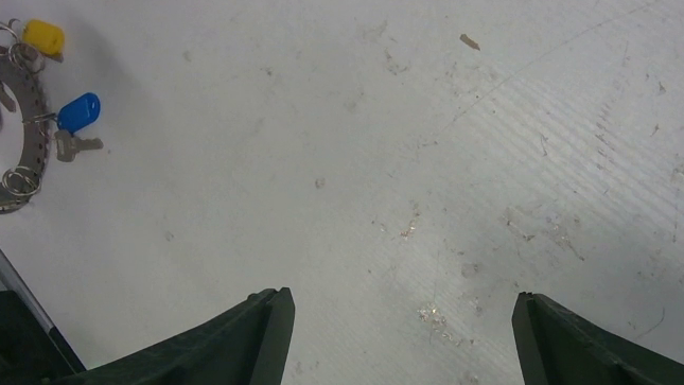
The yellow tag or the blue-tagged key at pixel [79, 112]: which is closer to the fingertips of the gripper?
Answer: The blue-tagged key
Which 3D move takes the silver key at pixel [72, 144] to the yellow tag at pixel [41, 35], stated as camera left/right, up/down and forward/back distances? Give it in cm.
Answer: Left by 3.0 cm, up by 8.7 cm, forward by 0.8 cm
